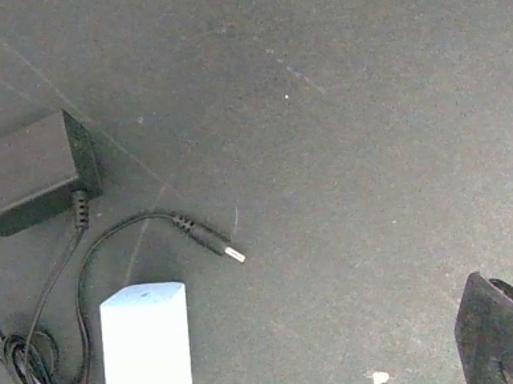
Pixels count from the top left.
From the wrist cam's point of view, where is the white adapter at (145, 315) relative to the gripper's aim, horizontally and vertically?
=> 28 millimeters to the left, 71 millimeters down
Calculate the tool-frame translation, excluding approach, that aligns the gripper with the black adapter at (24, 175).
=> 80 millimeters to the left, 36 millimeters down
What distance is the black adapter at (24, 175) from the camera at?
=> 207 millimeters
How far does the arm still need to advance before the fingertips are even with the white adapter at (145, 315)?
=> 66 millimeters
